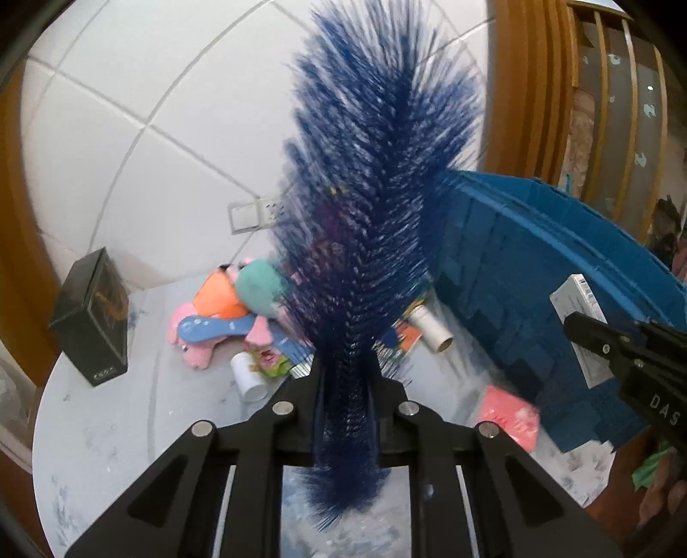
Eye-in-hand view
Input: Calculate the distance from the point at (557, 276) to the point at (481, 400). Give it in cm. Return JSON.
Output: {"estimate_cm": 21.5}
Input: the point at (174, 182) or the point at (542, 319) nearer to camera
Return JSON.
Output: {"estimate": "point at (542, 319)"}
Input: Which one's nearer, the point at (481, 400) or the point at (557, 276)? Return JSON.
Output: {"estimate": "point at (557, 276)"}
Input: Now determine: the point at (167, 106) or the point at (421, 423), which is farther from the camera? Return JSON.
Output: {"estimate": "point at (167, 106)"}
